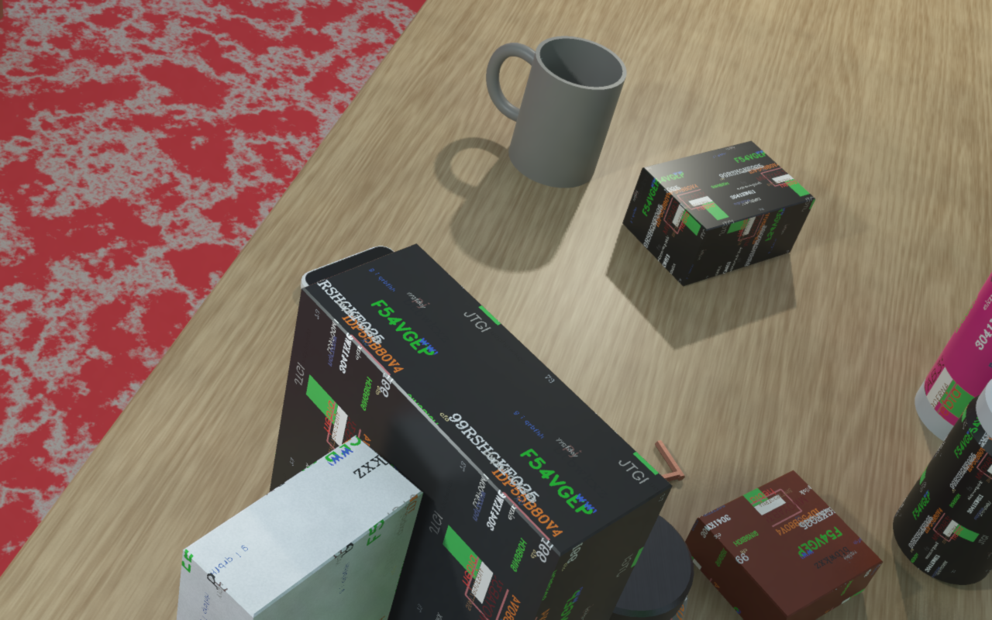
Question: How far is the spot at [918, 425] from me, looking through this camera in centimeters?
Answer: 86.5 cm

Question: How far is the spot at [779, 567] from me, looking through this camera in centimeters?
Answer: 71.2 cm

Question: How far is the box at [470, 446] from me, looking through this camera in centimeters?
Answer: 49.4 cm

Question: How far is the spot at [260, 149] from me, looking through this camera in centimeters?
Answer: 210.1 cm

Question: How far is the spot at [711, 6] from me, looking through this camera in centimeters?
Answer: 122.8 cm

Question: How far is the mug at [559, 107] from me, looking through this camera in centimeters?
Answer: 92.5 cm

Question: How far away does the spot at [928, 477] sit from the point where this was shot in centimeters?
Answer: 75.0 cm

